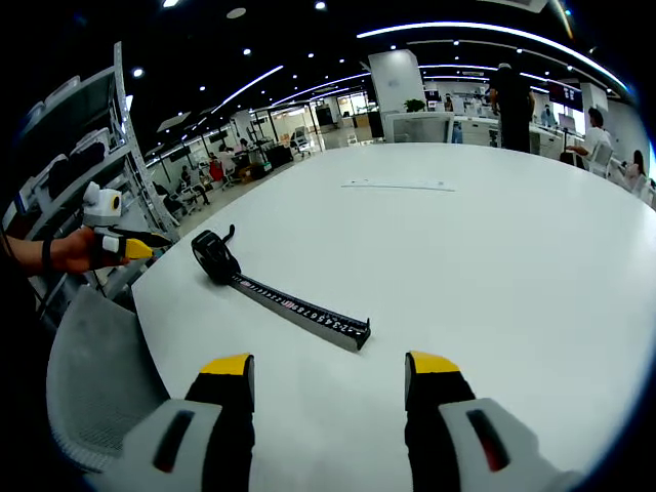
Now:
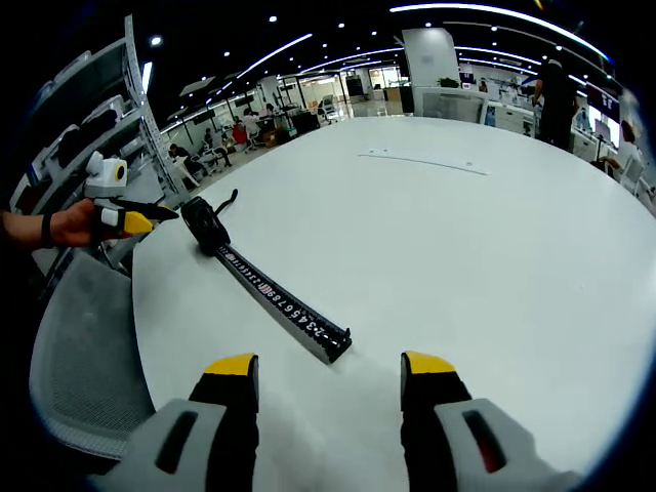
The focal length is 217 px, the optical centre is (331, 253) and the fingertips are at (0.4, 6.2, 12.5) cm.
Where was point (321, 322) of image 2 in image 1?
[344, 320]
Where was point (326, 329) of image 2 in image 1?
[349, 325]
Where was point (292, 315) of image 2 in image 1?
[318, 320]
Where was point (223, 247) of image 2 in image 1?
[236, 276]
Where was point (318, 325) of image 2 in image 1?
[342, 323]
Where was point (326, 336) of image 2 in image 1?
[350, 330]
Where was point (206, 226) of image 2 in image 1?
[220, 257]
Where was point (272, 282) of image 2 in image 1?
[292, 298]
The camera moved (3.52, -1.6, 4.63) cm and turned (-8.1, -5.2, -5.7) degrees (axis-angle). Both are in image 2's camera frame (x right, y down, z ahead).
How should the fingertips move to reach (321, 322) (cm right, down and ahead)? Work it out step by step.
Same point in image 1: (344, 320)
Lens distortion: small
With the camera's turn undone = (344, 320) rotated by (8.1, 5.2, 5.7) degrees = (358, 290)
Disparity in x = 358 - 321 = 37 px
Pixels from centre = 358 - 331 = 27 px
Depth = (focal length * move right - pixels from centre * move ahead) / disparity = (217 * 3.52 - 27 * 4.63) / 37 = (763.84 - 125.01) / 37 = 638.83 / 37 = 17.3 cm
Right of the camera: about -0.8 cm
Down from the camera: about 5.7 cm
From the fingertips = (right, down, depth) - fingertips = (-0.8, 5.7, 17.3) - (0.4, 6.2, 12.5) = (-1.2, -0.5, 4.8) cm
Would closing now pinch that exact spot? no
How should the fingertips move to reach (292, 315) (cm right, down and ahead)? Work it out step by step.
Same point in image 1: (318, 320)
Lens distortion: small
With the camera's turn undone = (318, 320) rotated by (8.1, 5.2, 5.7) degrees = (333, 287)
Disparity in x = 333 - 292 = 41 px
Pixels from centre = 333 - 331 = 2 px
Depth = (focal length * move right - pixels from centre * move ahead) / disparity = (217 * 3.52 - 2 * 4.63) / 41 = (763.84 - 9.26) / 41 = 754.58 / 41 = 18.4 cm
Right of the camera: about -3.4 cm
Down from the camera: about 5.4 cm
From the fingertips = (right, down, depth) - fingertips = (-3.4, 5.4, 18.4) - (0.4, 6.2, 12.5) = (-3.8, -0.8, 5.9) cm
Would closing now pinch that exact spot? no
